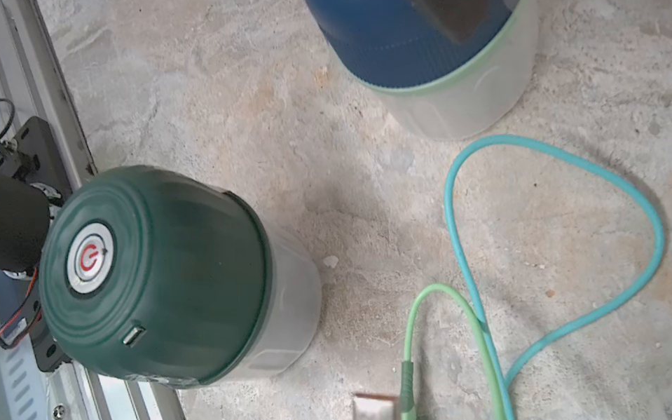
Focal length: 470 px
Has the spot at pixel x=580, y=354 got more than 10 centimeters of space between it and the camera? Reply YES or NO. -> YES
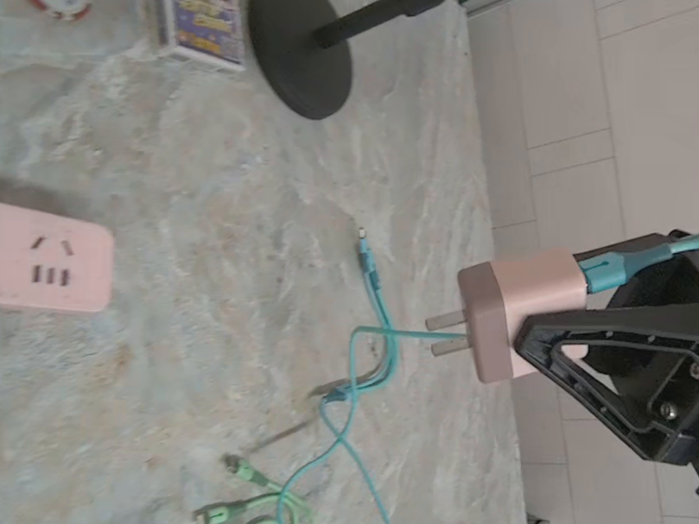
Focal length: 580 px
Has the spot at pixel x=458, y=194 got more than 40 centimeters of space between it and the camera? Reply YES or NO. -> YES
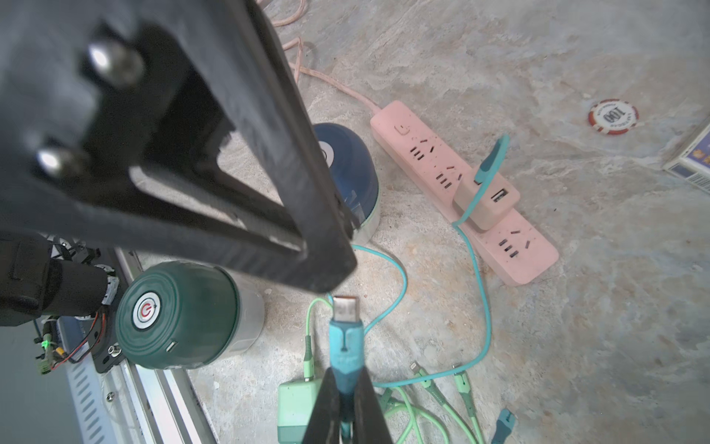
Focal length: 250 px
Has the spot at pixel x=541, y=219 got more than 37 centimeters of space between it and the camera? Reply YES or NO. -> NO
